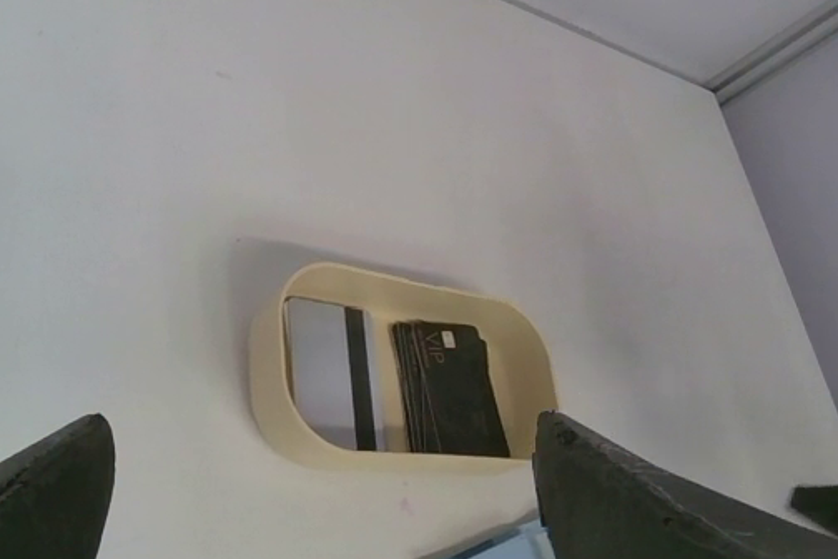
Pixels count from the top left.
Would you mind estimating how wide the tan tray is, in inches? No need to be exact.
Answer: about 4 inches
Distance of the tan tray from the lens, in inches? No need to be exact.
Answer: about 17 inches
